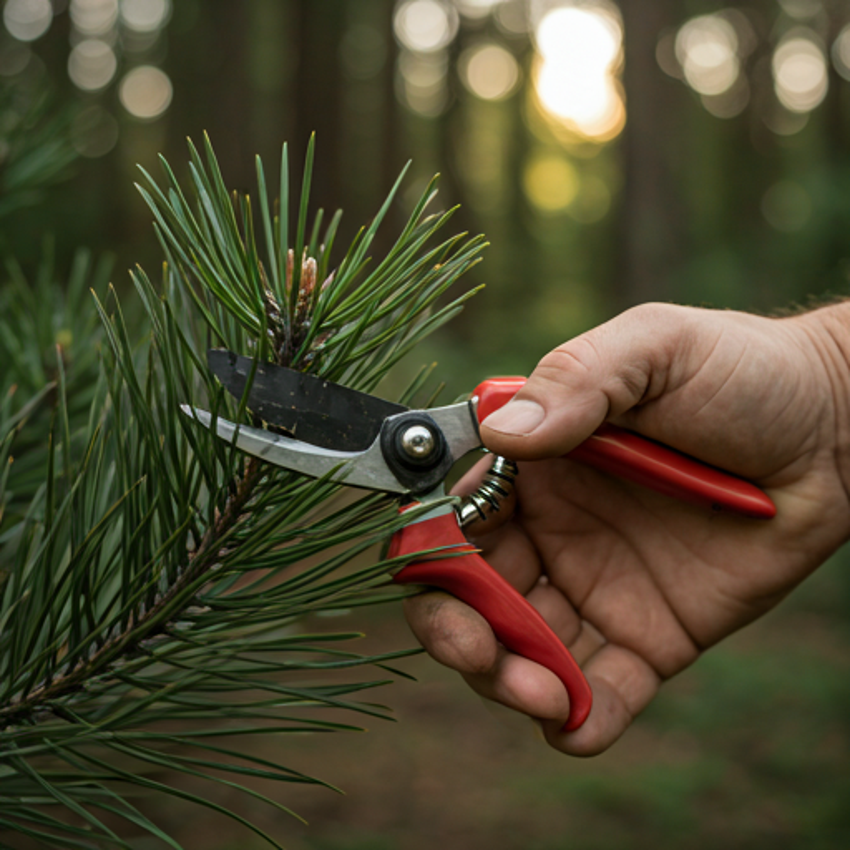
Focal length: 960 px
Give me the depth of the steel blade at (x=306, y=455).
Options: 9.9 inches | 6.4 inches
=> 9.9 inches
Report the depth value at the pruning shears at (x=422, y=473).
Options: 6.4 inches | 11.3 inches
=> 11.3 inches
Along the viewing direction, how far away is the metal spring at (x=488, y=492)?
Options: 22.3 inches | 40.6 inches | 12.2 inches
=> 12.2 inches
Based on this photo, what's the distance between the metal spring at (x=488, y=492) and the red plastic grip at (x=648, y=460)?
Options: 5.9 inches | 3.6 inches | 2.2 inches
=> 2.2 inches
